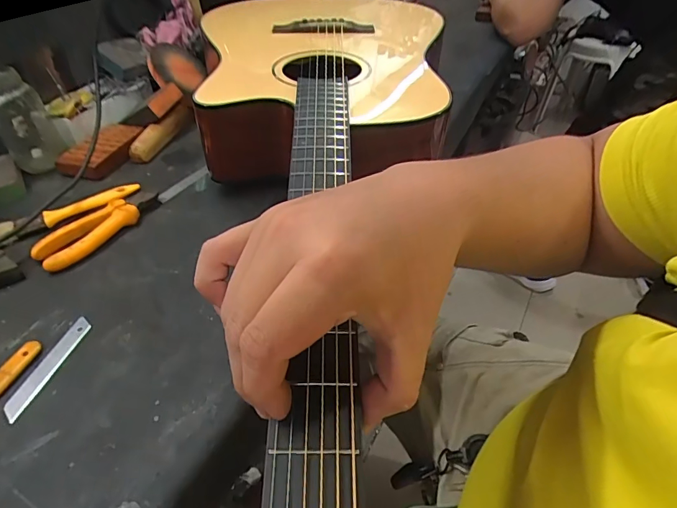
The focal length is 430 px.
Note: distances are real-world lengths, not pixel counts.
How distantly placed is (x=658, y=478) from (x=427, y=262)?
142 millimetres

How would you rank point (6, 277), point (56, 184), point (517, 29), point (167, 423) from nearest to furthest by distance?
1. point (167, 423)
2. point (6, 277)
3. point (56, 184)
4. point (517, 29)

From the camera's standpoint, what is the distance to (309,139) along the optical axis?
396mm

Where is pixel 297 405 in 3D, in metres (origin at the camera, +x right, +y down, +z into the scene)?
(-0.021, 0.077, 0.214)

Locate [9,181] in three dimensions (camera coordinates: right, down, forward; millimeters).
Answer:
(-453, -100, 578)

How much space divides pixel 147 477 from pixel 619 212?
38.5 centimetres

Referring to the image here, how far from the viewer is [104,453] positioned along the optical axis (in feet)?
1.028

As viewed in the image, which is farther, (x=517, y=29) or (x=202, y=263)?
(x=517, y=29)

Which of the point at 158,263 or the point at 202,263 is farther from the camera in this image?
the point at 158,263

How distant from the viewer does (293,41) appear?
0.671 m

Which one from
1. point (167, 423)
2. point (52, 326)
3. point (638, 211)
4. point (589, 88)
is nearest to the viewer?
point (638, 211)

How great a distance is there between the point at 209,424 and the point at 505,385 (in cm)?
34.3

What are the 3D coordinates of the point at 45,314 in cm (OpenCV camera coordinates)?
(-29.2, 6.0, 41.7)

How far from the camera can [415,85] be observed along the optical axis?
133.3 centimetres

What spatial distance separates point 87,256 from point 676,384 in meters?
0.525

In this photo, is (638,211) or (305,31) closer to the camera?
(638,211)

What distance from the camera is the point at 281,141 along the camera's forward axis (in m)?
0.524

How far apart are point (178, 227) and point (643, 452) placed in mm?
475

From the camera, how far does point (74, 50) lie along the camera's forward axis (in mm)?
655

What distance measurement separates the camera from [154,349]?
0.381 meters

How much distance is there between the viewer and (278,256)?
184 mm

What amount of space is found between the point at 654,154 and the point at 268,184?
0.390 m

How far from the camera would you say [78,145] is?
638mm
